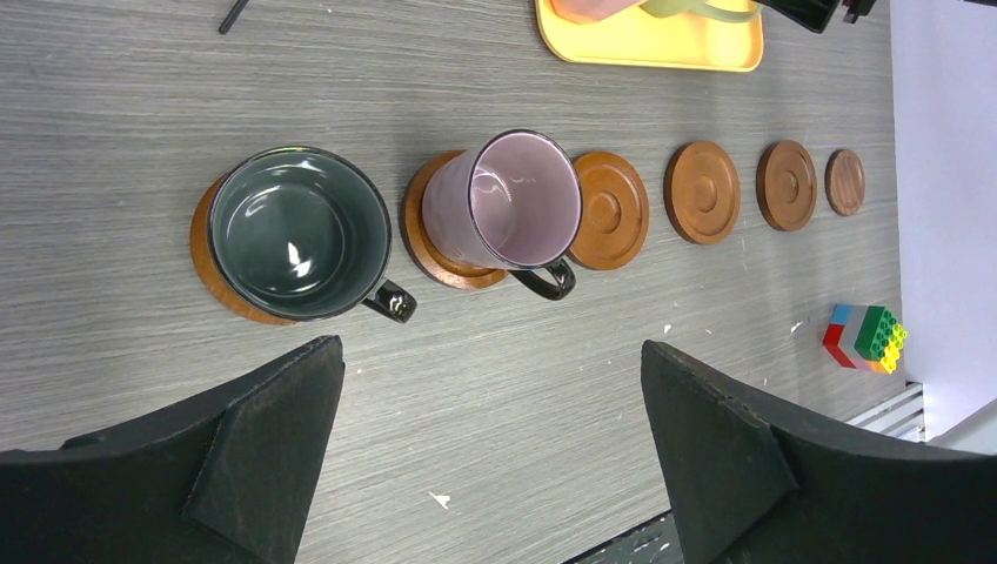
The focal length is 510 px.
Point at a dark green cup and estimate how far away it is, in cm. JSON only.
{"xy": [299, 222], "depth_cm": 33.2}
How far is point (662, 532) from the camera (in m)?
0.528
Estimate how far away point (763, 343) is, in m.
0.607
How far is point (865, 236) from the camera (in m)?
0.721
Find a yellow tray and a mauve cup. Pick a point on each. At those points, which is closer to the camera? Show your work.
Yellow tray: at (680, 41), depth ≈ 52.3 cm
Mauve cup: at (503, 194), depth ≈ 40.7 cm
Depths: 40.7 < 52.3
Answer: mauve cup
